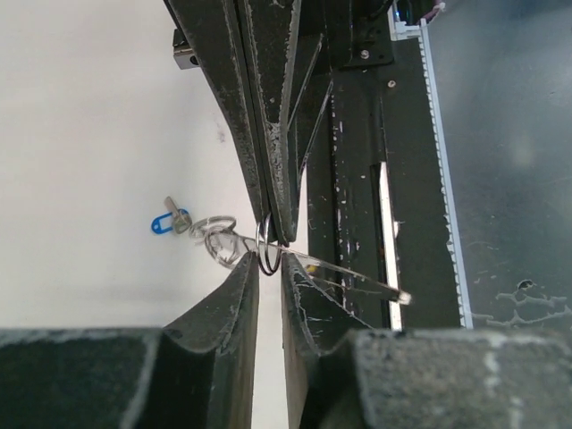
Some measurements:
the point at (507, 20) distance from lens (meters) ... 0.499
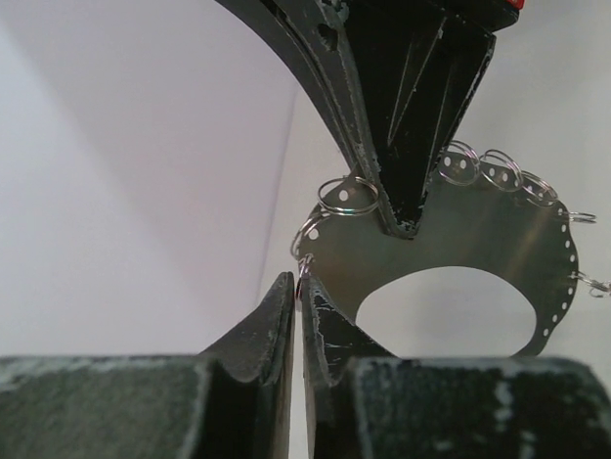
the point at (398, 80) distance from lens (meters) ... 0.152
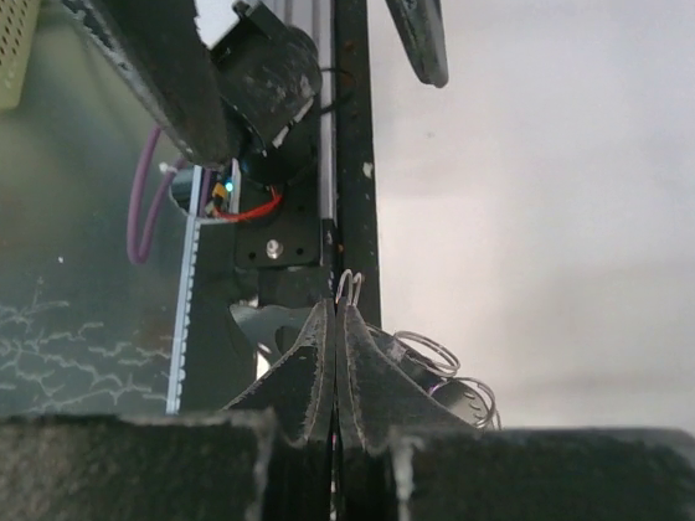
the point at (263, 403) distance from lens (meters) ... 0.082
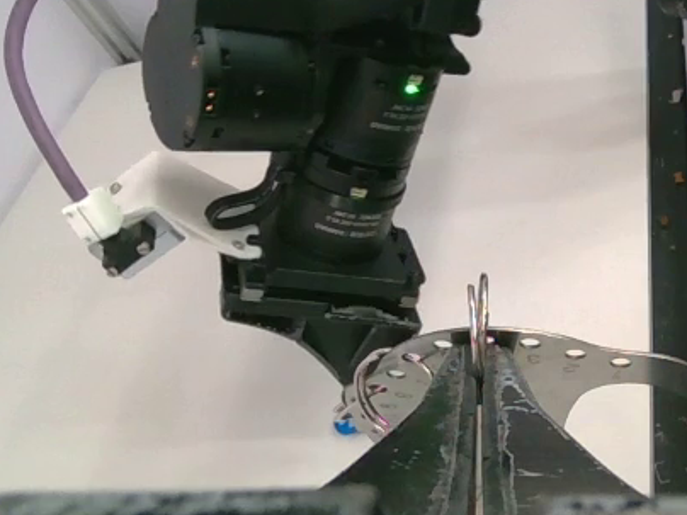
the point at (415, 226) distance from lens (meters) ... 0.597
